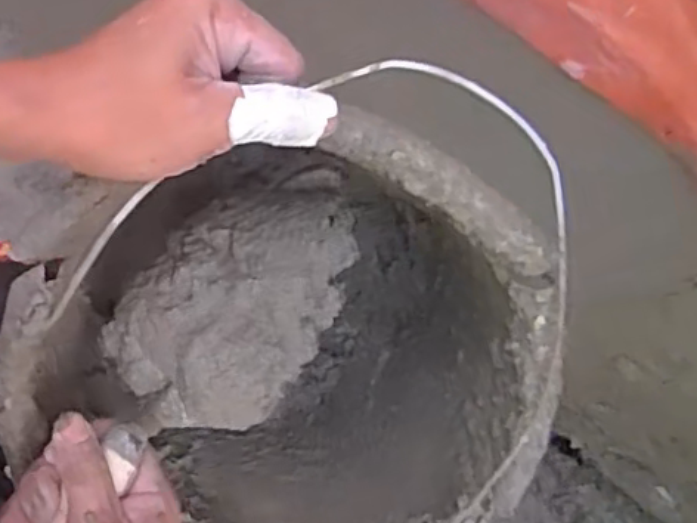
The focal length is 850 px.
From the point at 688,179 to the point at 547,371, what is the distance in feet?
1.09

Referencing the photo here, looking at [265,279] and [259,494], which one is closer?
[265,279]

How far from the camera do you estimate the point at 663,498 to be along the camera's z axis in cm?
120.6

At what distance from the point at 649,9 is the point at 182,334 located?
14.59 inches

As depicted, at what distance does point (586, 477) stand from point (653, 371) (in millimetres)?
400

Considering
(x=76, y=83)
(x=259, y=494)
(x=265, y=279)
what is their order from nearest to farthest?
(x=76, y=83) < (x=265, y=279) < (x=259, y=494)

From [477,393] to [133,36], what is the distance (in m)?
0.26

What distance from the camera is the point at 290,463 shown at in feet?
1.92

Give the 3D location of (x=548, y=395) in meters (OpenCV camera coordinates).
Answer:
(0.095, 0.065, 0.420)

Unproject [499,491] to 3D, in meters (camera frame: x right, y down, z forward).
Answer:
(0.077, 0.118, 0.439)

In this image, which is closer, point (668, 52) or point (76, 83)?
point (76, 83)

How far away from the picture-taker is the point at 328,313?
0.46 m

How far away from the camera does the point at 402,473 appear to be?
0.51 meters

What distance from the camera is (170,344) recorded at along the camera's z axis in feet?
1.46

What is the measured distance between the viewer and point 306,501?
546 mm

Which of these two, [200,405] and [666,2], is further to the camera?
[666,2]

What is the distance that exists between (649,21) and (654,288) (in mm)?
303

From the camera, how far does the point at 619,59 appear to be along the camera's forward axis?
633 mm

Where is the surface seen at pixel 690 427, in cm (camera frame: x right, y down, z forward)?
(38.4, 19.2, 100.7)

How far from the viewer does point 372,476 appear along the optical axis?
20.99 inches

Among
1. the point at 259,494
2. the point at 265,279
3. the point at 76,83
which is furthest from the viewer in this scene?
the point at 259,494

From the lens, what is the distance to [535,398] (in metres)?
0.42
